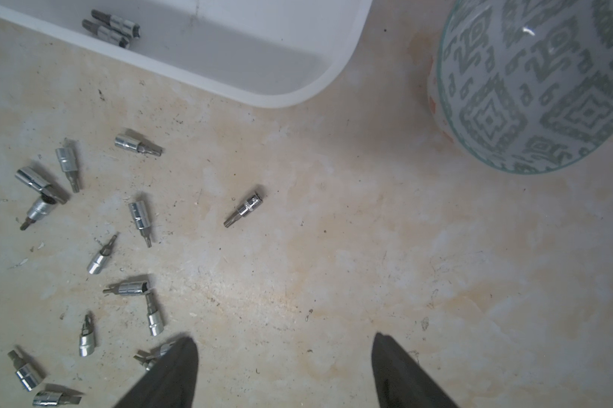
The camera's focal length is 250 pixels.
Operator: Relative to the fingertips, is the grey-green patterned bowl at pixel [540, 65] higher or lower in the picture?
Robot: higher
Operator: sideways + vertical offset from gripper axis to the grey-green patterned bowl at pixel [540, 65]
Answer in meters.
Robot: 0.177 m right, 0.085 m up
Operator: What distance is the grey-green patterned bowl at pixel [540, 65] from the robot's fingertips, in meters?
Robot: 0.239 m
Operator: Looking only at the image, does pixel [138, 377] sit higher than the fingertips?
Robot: no
